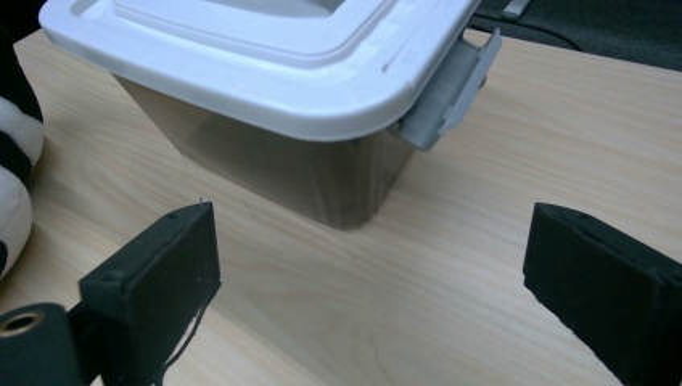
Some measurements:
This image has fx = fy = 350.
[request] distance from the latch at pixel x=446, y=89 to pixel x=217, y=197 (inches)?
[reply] 7.7 in
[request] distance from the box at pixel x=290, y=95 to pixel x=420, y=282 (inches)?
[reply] 5.9 in
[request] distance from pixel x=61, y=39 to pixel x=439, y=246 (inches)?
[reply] 10.3 in
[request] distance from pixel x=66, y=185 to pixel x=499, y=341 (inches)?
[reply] 14.4 in
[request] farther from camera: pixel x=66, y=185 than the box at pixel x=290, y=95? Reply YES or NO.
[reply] YES
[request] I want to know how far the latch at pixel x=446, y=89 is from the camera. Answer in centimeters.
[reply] 18.1 cm
